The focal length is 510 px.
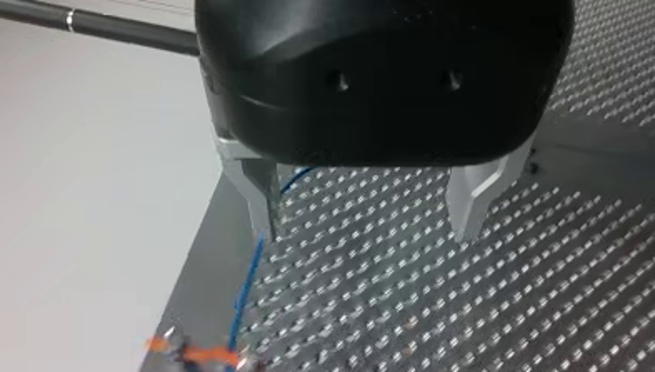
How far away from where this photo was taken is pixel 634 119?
0.57m

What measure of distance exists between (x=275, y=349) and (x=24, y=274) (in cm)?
19.9

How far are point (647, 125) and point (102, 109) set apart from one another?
0.59 metres

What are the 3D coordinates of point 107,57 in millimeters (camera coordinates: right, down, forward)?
(-251, -146, 587)

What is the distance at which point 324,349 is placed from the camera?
0.34 meters

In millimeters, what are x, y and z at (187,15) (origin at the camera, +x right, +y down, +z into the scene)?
(-178, -217, 657)

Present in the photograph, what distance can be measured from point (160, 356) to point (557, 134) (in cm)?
44.1

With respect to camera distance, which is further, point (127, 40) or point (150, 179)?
point (127, 40)

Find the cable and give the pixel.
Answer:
[250, 281]

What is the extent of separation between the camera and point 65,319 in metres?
0.35

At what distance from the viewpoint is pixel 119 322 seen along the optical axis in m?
0.36

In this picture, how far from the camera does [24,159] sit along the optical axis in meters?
0.46

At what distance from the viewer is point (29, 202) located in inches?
16.70

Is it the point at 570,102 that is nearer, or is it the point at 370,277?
the point at 370,277

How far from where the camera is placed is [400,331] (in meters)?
0.36

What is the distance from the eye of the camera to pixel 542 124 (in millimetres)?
547

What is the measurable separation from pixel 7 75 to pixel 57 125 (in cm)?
10.6

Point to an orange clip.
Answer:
(199, 356)

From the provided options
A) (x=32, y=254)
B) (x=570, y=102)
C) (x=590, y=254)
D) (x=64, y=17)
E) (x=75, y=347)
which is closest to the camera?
(x=75, y=347)
